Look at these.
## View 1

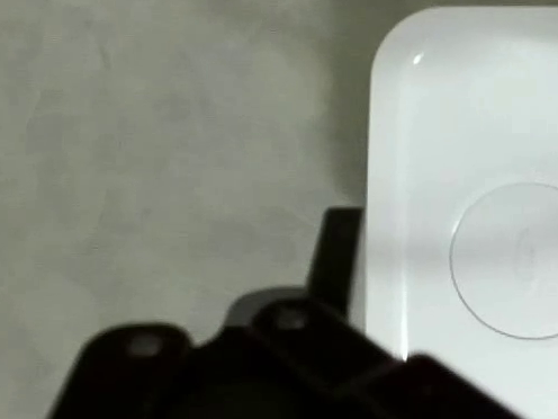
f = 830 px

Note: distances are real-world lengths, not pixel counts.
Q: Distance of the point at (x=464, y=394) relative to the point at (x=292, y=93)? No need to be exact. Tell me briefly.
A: About 37 centimetres apart.
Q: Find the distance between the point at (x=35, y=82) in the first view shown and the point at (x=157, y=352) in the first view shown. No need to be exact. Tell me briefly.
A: 43 centimetres
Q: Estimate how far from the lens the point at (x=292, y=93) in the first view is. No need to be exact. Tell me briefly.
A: 45 centimetres, roughly.
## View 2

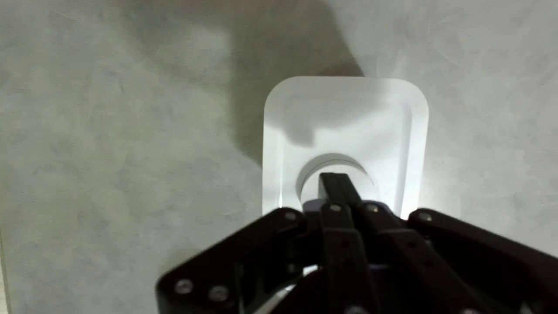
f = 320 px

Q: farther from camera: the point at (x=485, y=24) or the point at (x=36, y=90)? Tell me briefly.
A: The point at (x=36, y=90), by depth.
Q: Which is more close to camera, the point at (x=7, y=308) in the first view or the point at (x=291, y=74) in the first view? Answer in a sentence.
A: The point at (x=291, y=74) in the first view is nearer the lens.
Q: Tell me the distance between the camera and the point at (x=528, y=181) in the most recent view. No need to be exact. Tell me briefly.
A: 36 centimetres or so.
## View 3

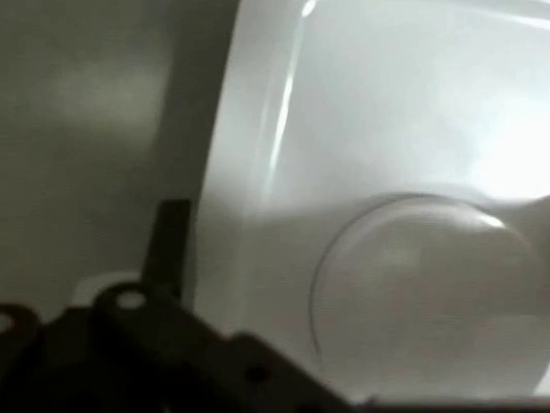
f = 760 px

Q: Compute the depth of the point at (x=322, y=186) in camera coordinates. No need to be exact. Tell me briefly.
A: Maybe 17 centimetres.
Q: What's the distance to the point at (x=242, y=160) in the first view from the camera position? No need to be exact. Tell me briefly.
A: Approximately 47 centimetres.
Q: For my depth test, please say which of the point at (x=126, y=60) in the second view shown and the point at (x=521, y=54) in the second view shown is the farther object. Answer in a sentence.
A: The farther one is the point at (x=126, y=60) in the second view shown.
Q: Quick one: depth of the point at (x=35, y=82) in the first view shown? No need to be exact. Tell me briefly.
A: Depth: 51 centimetres.
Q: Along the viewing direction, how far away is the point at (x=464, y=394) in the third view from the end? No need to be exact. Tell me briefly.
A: Close to 9 centimetres.
